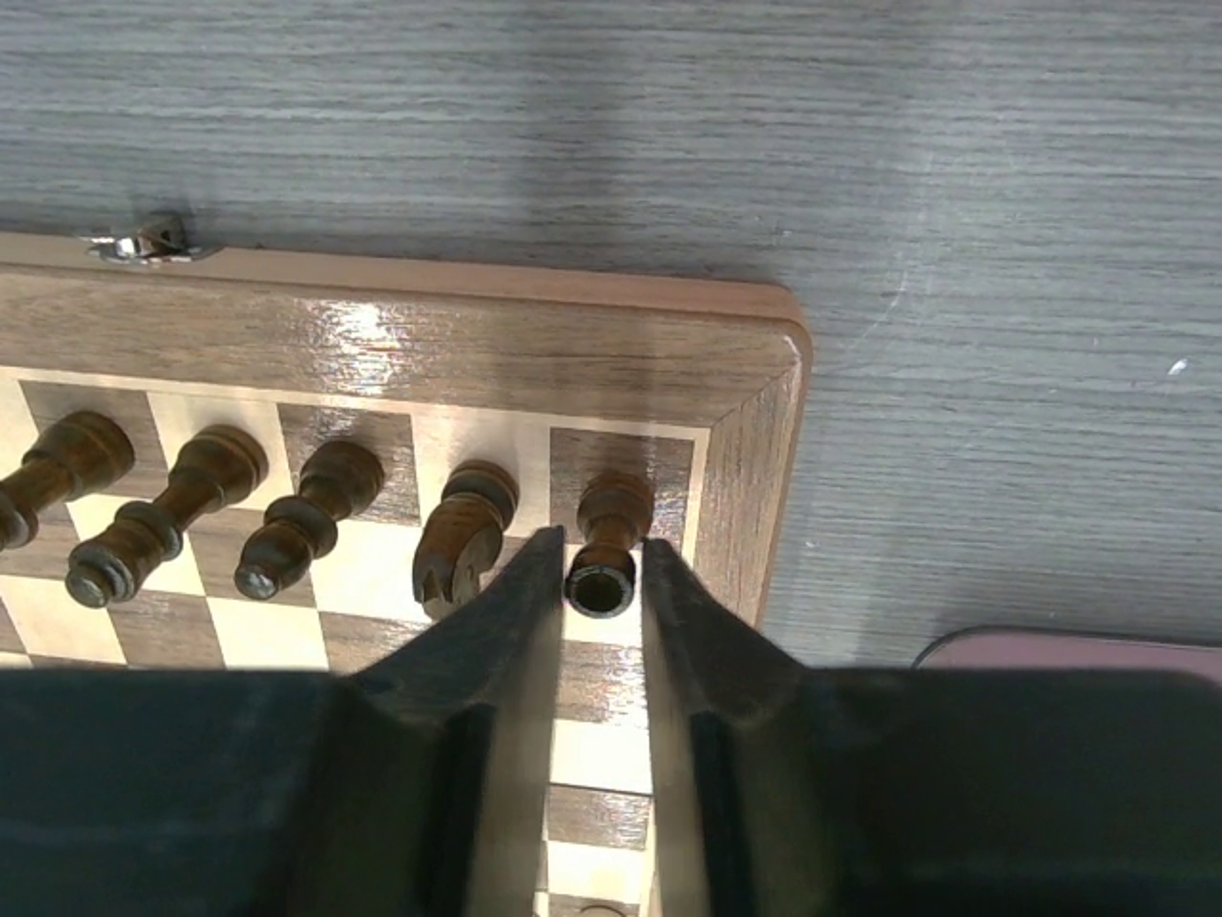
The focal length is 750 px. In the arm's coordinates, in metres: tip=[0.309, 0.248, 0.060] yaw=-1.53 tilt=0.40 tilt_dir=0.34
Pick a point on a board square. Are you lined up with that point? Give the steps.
Board square: at (583, 453)
Going straight down, the gripper lands at: (599, 547)
Offset right in the image ≈ -0.007 m
Offset up in the image ≈ 0.010 m
Image right, in the arm's axes = (cos(yaw), sin(yaw)) = (cos(-1.53), sin(-1.53)) = (0.041, -0.999)
Image up, in the arm's axes = (-sin(yaw), cos(yaw)) = (0.999, 0.041)
Move = offset right × image right + offset up × image up = -0.007 × (0.041, -0.999) + 0.010 × (0.999, 0.041) = (0.010, 0.007) m
New position = tip + move = (0.309, 0.248) + (0.010, 0.007) = (0.319, 0.255) m
Distance to move = √(0.010² + 0.007²) = 0.012 m
Lined up (within 0.02 m)? 0.012 < 0.02, so yes
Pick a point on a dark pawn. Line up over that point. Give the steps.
Dark pawn: at (340, 476)
Going straight down, the gripper lands at: (599, 547)
Offset right in the image ≈ -0.057 m
Offset up in the image ≈ 0.007 m
Image right, in the arm's axes = (cos(yaw), sin(yaw)) = (cos(-1.53), sin(-1.53)) = (0.041, -0.999)
Image up, in the arm's axes = (-sin(yaw), cos(yaw)) = (0.999, 0.041)
Move = offset right × image right + offset up × image up = -0.057 × (0.041, -0.999) + 0.007 × (0.999, 0.041) = (0.005, 0.057) m
New position = tip + move = (0.309, 0.248) + (0.005, 0.057) = (0.314, 0.305) m
Distance to move = √(0.005² + 0.057²) = 0.057 m
Already lined up (within 0.02 m)? 0.057 ≥ 0.02, so no
